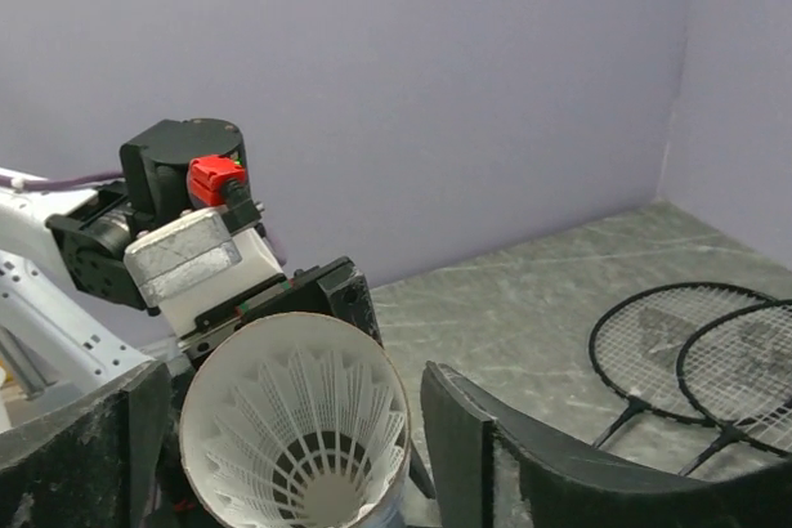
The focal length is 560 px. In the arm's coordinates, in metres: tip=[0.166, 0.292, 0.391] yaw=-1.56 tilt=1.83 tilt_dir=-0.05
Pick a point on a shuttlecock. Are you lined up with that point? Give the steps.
Shuttlecock: pixel (296, 405)
Spot straight below the gripper: (328, 476)
Offset right in the image ≈ -0.007 m
Offset up in the image ≈ 0.020 m
Image right, in the arm's axes = (cos(yaw), sin(yaw)) = (cos(-1.56), sin(-1.56)) = (0.011, -1.000)
Image up, in the arm's axes = (-sin(yaw), cos(yaw)) = (1.000, 0.011)
Move = offset right × image right + offset up × image up = -0.007 × (0.011, -1.000) + 0.020 × (1.000, 0.011) = (0.020, 0.007) m
Target = tip + move = (0.166, 0.292) + (0.020, 0.007) = (0.186, 0.299) m
Length of the move = √(0.020² + 0.007²) = 0.021 m
Lined up (within 0.02 m)? 0.021 ≥ 0.02, so no
